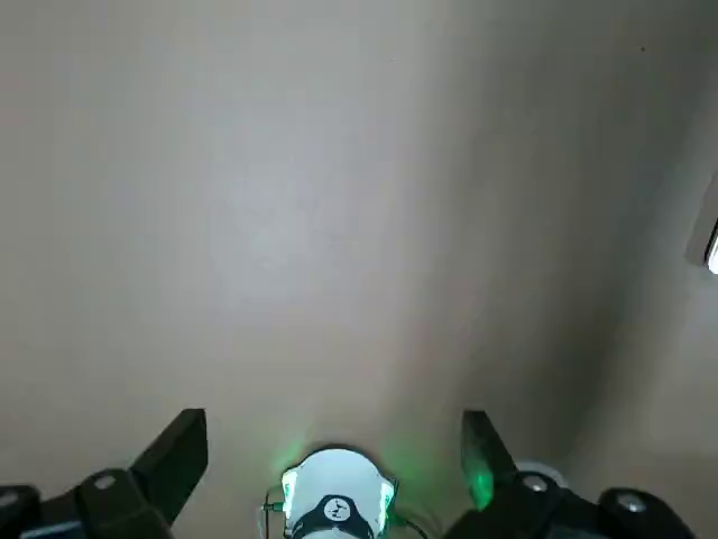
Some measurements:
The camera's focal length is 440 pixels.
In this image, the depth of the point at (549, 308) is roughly 629 millimetres.
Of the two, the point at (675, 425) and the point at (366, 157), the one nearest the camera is the point at (366, 157).
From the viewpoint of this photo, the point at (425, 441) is 709 millimetres away.
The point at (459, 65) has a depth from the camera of 528 millimetres.
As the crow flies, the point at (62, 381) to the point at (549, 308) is 760 millimetres.
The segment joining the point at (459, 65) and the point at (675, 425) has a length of 645 millimetres.
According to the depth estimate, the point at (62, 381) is 687 millimetres from the camera.
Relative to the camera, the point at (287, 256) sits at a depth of 612 millimetres.
